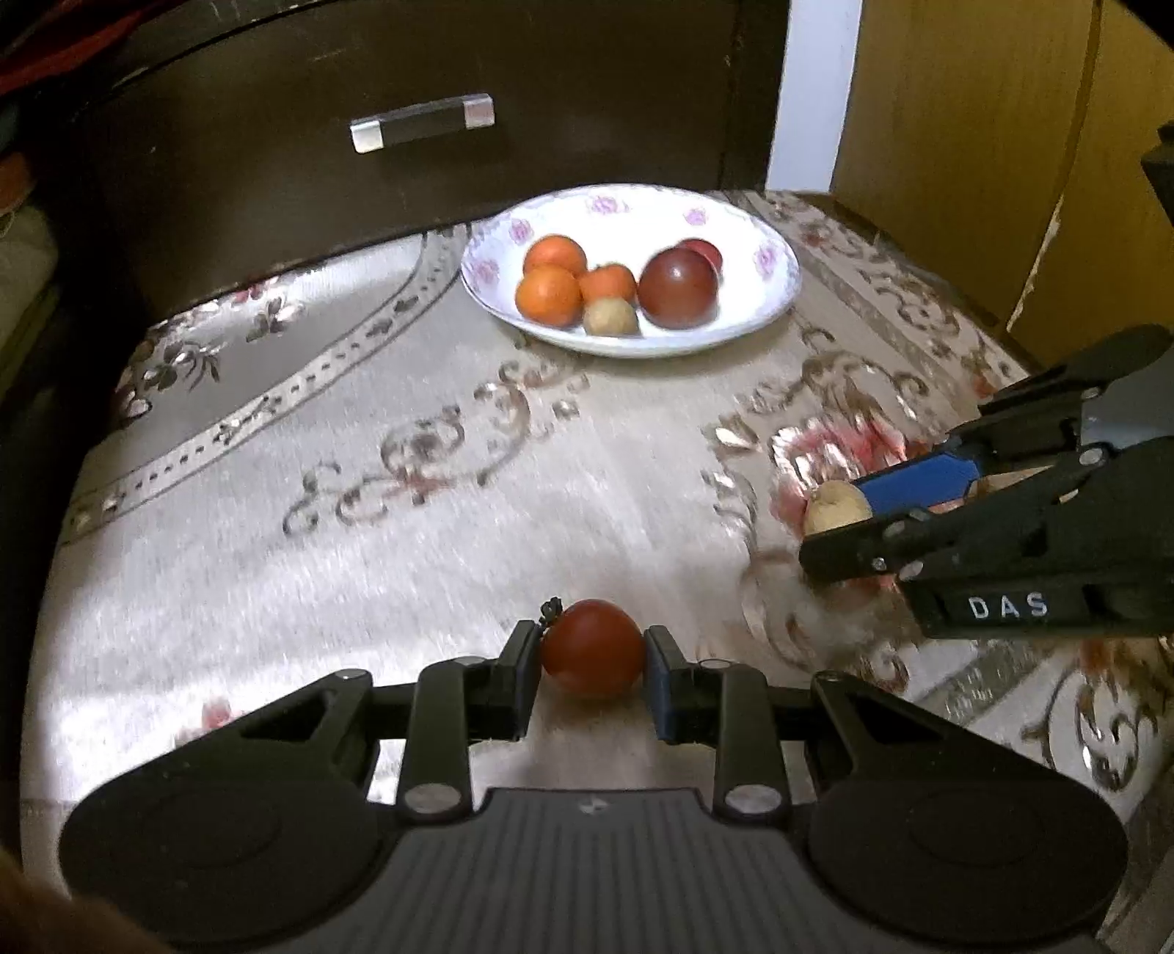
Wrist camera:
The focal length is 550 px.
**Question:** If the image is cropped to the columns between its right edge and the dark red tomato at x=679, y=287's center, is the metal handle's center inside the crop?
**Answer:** no

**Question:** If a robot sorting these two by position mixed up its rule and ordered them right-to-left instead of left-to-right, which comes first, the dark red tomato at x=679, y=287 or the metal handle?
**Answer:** the dark red tomato

